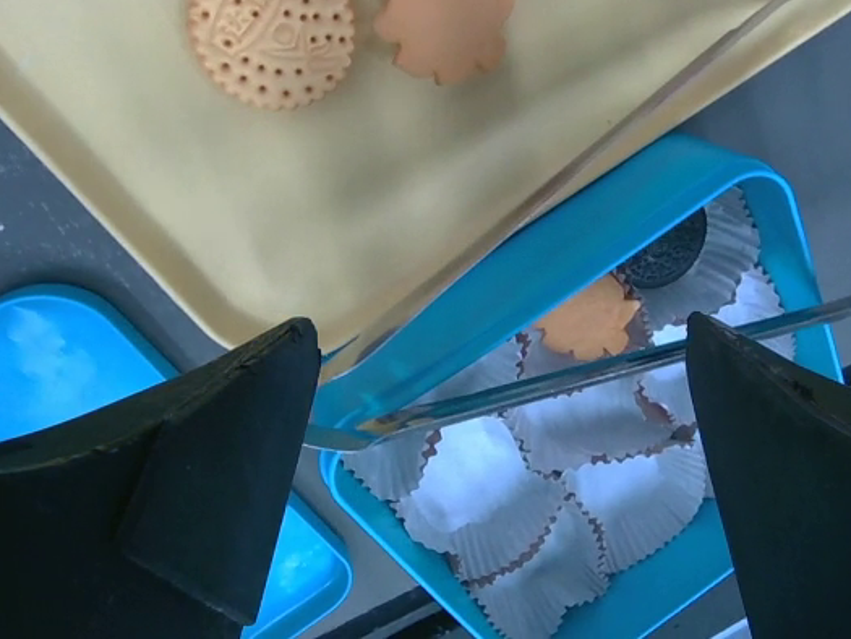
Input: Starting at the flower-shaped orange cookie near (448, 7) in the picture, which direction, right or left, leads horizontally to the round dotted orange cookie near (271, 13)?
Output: left
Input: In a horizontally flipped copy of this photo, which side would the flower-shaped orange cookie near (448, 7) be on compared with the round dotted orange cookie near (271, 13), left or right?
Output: left
